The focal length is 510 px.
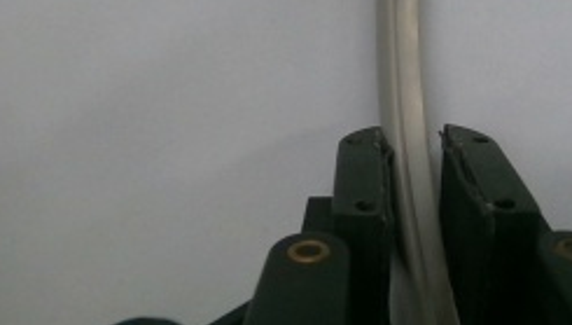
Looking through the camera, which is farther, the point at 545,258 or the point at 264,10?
the point at 264,10

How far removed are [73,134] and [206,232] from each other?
4.0cm

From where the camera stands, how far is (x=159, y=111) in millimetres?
123

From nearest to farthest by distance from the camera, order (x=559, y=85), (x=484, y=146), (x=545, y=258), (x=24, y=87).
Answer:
1. (x=545, y=258)
2. (x=484, y=146)
3. (x=559, y=85)
4. (x=24, y=87)

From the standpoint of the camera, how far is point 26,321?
0.123 metres

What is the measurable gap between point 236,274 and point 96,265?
0.032 metres

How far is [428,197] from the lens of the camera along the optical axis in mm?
89

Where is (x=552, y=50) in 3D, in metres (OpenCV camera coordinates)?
(0.060, -0.025, 0.105)

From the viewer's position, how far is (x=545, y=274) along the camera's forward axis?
61 mm

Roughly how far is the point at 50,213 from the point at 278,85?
0.197 feet

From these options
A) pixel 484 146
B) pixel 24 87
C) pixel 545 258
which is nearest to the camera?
pixel 545 258

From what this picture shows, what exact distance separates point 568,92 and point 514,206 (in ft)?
0.167

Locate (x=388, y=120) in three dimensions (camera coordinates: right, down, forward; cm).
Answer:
(1.9, -0.8, 9.4)

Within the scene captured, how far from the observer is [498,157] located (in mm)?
80

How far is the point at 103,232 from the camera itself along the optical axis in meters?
0.122

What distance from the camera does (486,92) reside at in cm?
10.7

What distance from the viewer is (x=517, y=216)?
67mm

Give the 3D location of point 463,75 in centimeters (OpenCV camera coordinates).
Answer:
(4.0, -1.9, 10.9)

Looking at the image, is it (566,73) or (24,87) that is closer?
(566,73)

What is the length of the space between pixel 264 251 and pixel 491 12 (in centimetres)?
7.4

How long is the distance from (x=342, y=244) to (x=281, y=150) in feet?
0.160

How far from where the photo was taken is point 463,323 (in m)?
0.079

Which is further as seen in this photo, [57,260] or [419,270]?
[57,260]
